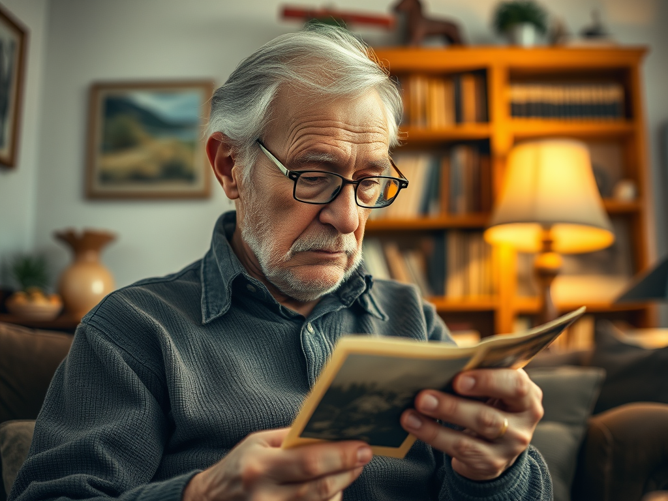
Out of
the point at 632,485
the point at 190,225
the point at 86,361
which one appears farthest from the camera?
the point at 190,225

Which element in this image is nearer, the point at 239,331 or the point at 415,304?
the point at 239,331

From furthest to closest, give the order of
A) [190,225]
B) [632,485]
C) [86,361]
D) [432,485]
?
[190,225], [632,485], [432,485], [86,361]

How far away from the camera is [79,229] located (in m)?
3.12

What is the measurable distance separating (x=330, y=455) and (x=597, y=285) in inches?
101

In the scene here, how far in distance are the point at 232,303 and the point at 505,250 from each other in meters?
1.91

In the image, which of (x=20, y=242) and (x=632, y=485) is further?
(x=20, y=242)

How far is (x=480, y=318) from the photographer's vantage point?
9.68 feet

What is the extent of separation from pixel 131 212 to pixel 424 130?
152 centimetres

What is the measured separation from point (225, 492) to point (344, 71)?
2.40 feet

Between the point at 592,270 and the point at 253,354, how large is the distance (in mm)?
2338

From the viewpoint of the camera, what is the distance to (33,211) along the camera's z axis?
3148 millimetres

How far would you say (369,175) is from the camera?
3.62ft

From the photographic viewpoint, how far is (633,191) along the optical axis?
279 centimetres

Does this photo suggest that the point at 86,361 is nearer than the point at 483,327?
Yes

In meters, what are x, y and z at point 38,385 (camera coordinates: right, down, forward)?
(-0.63, 0.29, 1.31)

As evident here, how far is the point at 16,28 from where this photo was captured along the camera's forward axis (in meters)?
2.93

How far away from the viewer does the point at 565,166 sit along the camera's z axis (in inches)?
94.3

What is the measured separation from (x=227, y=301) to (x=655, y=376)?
3.73 feet

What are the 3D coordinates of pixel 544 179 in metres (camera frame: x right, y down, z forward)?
(0.81, -0.28, 2.38)

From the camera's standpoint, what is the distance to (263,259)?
1.10 m

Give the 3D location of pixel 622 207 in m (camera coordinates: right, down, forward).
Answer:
(1.29, -0.20, 2.76)

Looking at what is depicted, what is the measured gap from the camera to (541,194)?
2348mm
